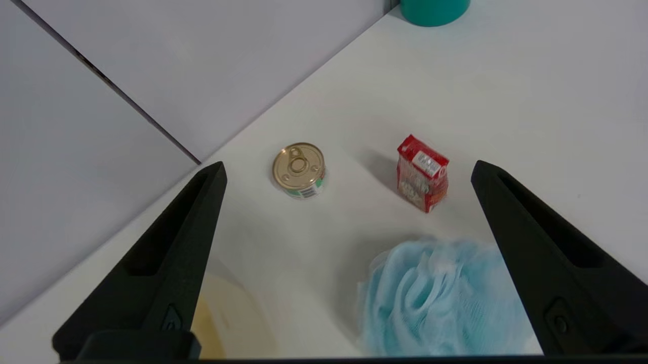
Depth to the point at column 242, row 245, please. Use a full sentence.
The camera is separated from the point at column 242, row 245 by 0.405 m.
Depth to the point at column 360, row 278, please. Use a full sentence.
The camera is separated from the point at column 360, row 278 by 0.357 m.
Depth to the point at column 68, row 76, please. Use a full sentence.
The camera is separated from the point at column 68, row 76 by 0.310 m.
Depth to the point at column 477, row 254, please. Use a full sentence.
The camera is separated from the point at column 477, row 254 by 0.249 m.
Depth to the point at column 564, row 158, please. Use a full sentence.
The camera is separated from the point at column 564, row 158 by 0.366 m.
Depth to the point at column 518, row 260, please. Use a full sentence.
The camera is separated from the point at column 518, row 260 by 0.093 m.
